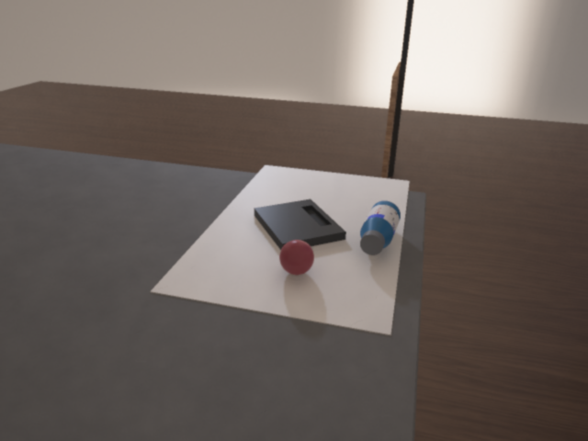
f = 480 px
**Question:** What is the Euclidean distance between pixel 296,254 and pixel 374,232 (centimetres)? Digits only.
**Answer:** 11

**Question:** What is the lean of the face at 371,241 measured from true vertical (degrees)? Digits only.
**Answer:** 0

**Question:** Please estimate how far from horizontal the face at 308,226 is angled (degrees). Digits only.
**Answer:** 0

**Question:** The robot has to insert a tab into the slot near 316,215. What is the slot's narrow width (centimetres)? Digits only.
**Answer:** 2

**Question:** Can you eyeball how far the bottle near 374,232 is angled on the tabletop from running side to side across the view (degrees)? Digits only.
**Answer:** 69

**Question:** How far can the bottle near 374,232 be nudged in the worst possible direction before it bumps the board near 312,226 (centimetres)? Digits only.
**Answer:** 2

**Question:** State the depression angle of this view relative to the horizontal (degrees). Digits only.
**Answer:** 27

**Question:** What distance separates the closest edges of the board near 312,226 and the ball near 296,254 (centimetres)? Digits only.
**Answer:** 3

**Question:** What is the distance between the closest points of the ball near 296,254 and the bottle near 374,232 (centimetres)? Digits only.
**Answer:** 7

